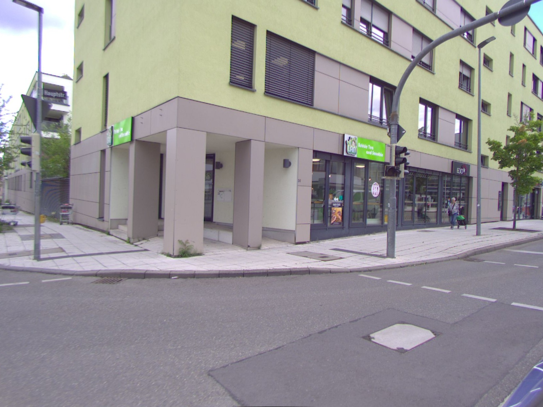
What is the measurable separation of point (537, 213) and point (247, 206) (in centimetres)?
3148

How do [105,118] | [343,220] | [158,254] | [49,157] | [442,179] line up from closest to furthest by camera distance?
[158,254] < [343,220] < [105,118] < [442,179] < [49,157]

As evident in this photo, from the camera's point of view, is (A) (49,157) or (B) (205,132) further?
(A) (49,157)

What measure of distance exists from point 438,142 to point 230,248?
13.1 m

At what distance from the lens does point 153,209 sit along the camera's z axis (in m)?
11.5

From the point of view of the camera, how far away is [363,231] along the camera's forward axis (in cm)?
1381

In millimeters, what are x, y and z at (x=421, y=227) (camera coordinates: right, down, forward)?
(7524, 1139, 16833)

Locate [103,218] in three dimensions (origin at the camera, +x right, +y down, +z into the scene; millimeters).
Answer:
(-6848, 585, 13745)

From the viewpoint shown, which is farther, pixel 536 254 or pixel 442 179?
pixel 442 179

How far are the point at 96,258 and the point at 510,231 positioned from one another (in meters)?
17.1

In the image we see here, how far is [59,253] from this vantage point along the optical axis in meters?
8.84

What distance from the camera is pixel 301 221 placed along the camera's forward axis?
11.5 meters

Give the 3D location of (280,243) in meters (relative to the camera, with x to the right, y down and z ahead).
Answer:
(0.29, 1.27, 11.06)

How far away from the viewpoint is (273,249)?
9997 mm

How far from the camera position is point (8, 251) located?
9122 mm

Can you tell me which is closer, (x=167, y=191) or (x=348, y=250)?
(x=167, y=191)

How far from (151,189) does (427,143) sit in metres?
13.1

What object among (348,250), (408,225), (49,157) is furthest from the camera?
(49,157)

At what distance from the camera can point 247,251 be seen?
9574 millimetres

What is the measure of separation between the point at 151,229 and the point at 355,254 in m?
6.74

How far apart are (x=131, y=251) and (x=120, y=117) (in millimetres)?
5370

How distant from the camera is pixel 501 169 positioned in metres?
23.2

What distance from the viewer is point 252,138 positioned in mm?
10030
